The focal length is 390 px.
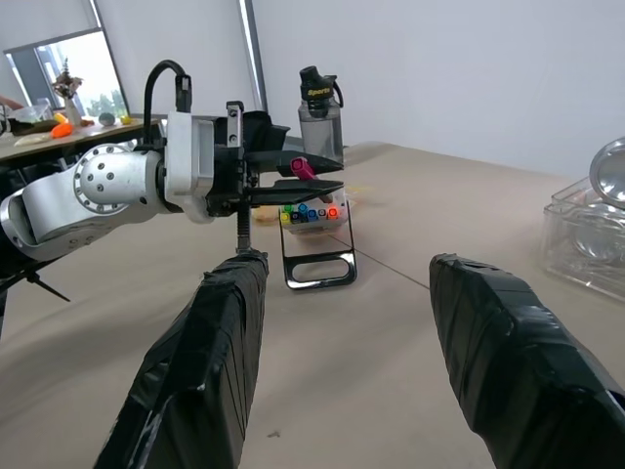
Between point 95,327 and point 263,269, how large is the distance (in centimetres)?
37.5

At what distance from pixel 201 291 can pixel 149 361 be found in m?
0.015

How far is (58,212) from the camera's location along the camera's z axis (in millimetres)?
299

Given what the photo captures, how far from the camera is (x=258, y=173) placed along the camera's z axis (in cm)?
31.4

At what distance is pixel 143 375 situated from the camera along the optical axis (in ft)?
0.200

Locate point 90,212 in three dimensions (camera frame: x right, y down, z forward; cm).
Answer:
(-17.2, -1.8, 29.8)

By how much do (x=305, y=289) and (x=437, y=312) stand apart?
0.312m

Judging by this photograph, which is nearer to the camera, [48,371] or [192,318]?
[192,318]

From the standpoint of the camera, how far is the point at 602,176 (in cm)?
33.1

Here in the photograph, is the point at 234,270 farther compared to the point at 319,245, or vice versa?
the point at 319,245

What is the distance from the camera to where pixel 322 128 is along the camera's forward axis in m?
0.732

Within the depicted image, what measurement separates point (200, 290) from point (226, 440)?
0.026 metres

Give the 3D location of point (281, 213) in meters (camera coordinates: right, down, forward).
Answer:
(-0.029, -0.022, 0.396)

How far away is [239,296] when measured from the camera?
74mm

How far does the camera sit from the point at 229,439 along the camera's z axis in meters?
0.064

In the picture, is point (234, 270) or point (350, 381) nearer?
point (234, 270)

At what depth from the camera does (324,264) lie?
0.438 m
